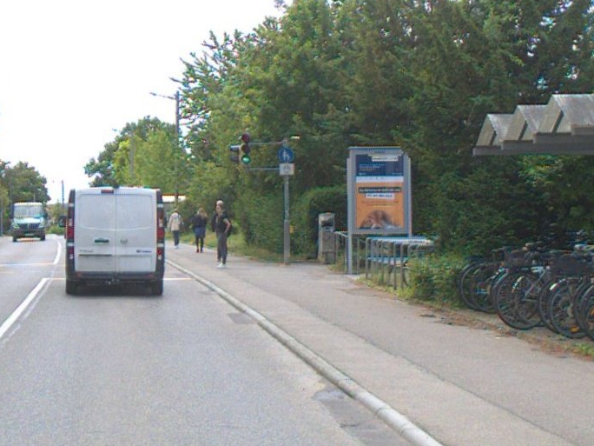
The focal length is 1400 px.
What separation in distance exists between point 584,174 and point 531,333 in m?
4.01

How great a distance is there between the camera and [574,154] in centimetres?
2075

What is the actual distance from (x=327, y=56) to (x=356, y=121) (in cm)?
739

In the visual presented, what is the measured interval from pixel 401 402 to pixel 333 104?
1286 inches

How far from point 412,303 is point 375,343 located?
701cm

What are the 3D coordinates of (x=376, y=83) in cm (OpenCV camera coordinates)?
(195, -332, 3516)

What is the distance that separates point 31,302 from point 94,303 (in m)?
1.04

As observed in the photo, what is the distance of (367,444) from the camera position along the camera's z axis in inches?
372

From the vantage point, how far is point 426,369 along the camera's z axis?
13593 mm

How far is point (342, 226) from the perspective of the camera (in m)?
42.3

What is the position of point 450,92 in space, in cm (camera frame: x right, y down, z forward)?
(242, -197, 2266)

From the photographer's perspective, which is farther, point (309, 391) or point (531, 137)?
point (531, 137)

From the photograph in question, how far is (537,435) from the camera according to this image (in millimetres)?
9599

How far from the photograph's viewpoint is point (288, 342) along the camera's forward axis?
16.7 metres

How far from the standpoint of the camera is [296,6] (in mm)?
43354

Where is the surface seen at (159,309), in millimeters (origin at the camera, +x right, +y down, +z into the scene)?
(-2169, 1292, 22003)

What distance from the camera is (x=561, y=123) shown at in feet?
64.6

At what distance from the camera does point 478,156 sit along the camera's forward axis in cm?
2352

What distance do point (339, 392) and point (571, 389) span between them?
1.97 metres
